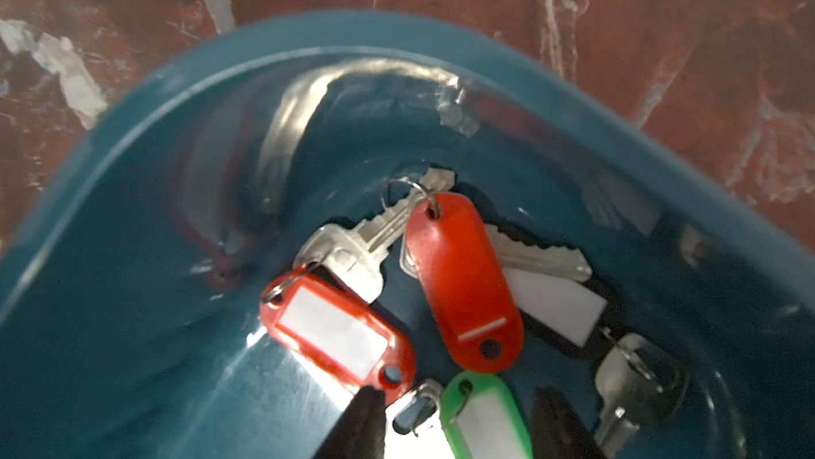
Sweeping your eyes across this photo in one direction, from which side, left or right, should you start so that the white tag at column 314, row 318 is seen before the silver key at column 639, row 383?
=> left
To keep the green-tagged key at column 478, row 412 from colliding with the silver key at column 639, row 383, which sideways direction in the image should it not be moved, right or left?
=> right
After rotating this photo by 180 degrees, is the white tag at column 314, row 318 to the right or left of the green-tagged key at column 478, row 412?
=> right
Which of the white tag at column 314, row 318 or the green-tagged key at column 478, row 412 survives longer if the picture is cropped upward from its bottom?
=> the white tag
If this image were a map with north pointing up, which of the green-tagged key at column 478, row 412 or the white tag at column 314, row 318 would lie further north?
=> the white tag
